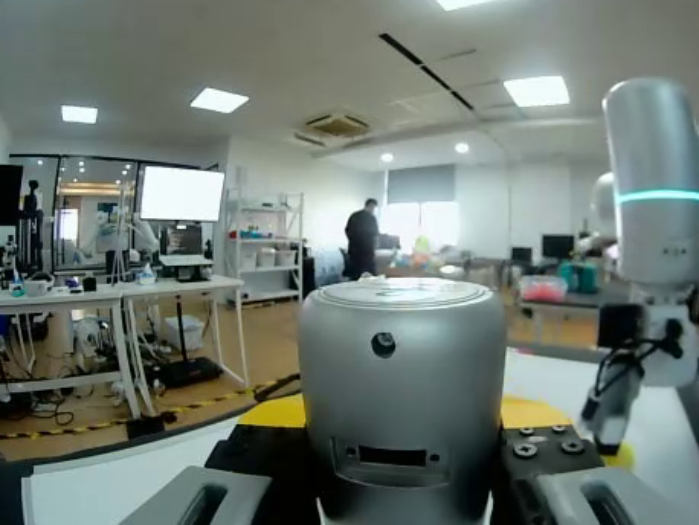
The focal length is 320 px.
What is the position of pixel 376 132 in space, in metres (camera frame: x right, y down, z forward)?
(0.344, -1.928, 4.510)

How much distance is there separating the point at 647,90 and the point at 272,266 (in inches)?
190.31

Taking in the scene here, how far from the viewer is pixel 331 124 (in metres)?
4.218

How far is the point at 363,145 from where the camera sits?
16.009 ft

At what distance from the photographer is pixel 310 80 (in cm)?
291.3

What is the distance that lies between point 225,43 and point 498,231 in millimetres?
4567

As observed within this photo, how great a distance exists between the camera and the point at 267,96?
330.3 centimetres

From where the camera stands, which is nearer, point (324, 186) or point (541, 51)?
point (541, 51)

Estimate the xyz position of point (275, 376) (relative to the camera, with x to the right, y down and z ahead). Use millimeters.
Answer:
(-585, 851, 2314)

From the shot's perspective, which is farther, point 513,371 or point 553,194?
point 553,194

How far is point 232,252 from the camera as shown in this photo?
15.196 feet

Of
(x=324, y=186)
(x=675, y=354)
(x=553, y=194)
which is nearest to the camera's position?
(x=675, y=354)

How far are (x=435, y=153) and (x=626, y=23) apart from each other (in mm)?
3791

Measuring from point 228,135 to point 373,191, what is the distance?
9.834 ft

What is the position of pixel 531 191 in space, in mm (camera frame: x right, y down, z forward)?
(2828, -1135, 4415)

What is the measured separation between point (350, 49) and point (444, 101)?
56.42 inches

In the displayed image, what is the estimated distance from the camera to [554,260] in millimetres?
4170

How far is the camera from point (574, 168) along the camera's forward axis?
3.992 m

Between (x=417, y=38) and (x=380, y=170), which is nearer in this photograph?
(x=417, y=38)

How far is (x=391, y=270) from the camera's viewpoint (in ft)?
8.162

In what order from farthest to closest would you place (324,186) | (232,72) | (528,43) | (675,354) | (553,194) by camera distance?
(324,186) > (553,194) > (232,72) > (528,43) > (675,354)

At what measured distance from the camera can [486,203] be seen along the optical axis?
4846 millimetres

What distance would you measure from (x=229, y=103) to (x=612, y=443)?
13.502 feet
